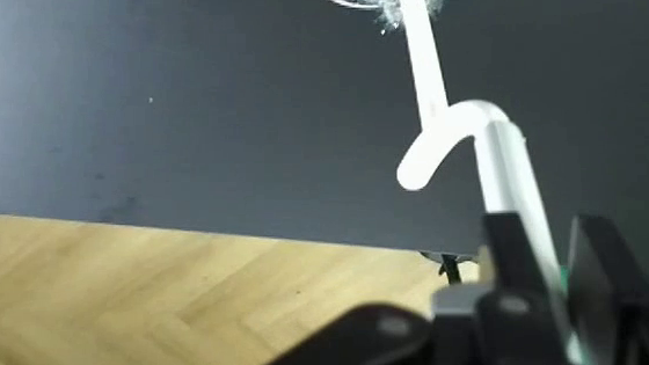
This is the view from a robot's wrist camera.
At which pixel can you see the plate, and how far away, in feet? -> no plate visible
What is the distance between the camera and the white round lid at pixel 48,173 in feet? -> no white round lid in this image
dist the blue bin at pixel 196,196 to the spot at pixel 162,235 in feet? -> no blue bin in this image
Locate the wooden floor with one point. -> 116,300
